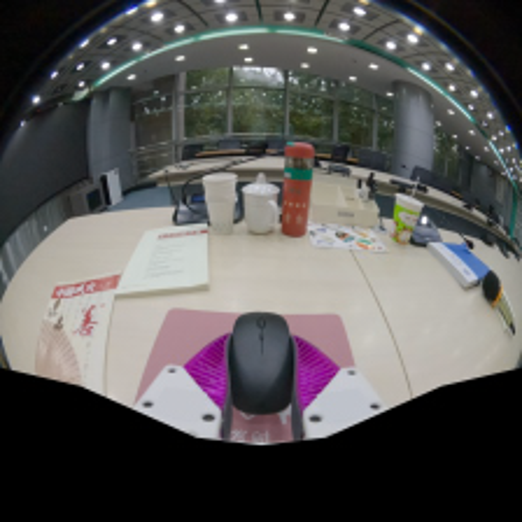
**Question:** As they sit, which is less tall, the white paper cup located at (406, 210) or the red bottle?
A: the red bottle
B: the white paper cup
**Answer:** B: the white paper cup

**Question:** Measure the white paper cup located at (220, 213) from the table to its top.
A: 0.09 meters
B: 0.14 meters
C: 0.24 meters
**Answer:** A: 0.09 meters

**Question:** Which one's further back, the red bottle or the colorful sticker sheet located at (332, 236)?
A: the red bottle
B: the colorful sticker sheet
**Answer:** B: the colorful sticker sheet

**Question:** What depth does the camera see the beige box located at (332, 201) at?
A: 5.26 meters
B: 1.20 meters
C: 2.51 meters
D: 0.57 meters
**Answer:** D: 0.57 meters

